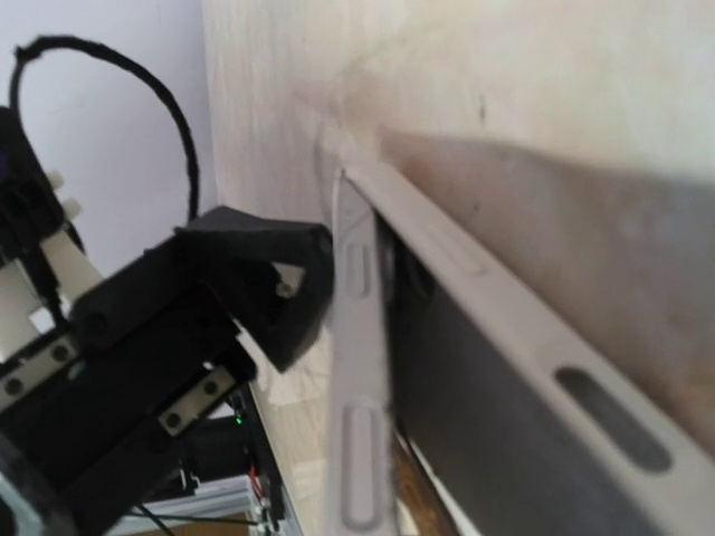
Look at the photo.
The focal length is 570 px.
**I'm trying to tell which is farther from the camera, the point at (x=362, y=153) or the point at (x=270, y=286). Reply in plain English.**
Depth comparison of the point at (x=362, y=153) and the point at (x=270, y=286): the farther is the point at (x=270, y=286).

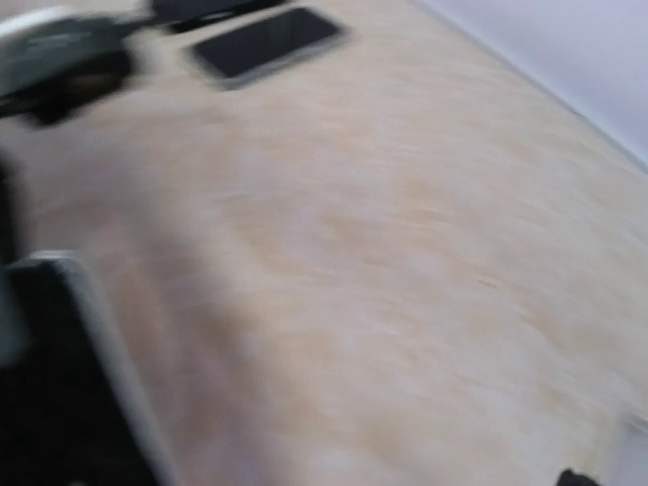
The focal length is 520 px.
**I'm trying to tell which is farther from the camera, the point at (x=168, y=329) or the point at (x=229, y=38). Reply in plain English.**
Depth comparison of the point at (x=168, y=329) and the point at (x=229, y=38): the farther is the point at (x=229, y=38).

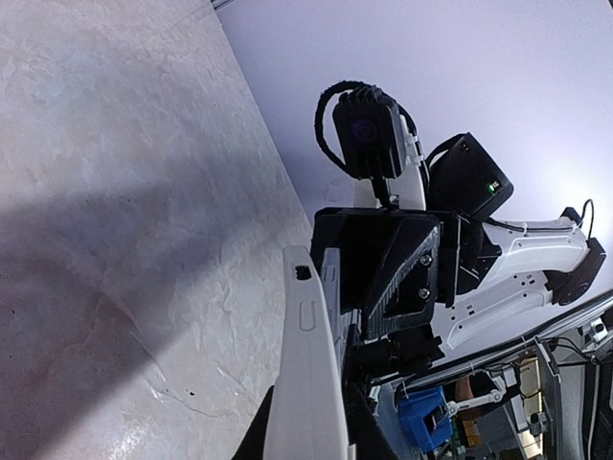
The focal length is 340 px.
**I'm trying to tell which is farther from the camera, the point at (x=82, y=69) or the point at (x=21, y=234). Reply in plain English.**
Depth comparison of the point at (x=82, y=69) and the point at (x=21, y=234): the farther is the point at (x=82, y=69).

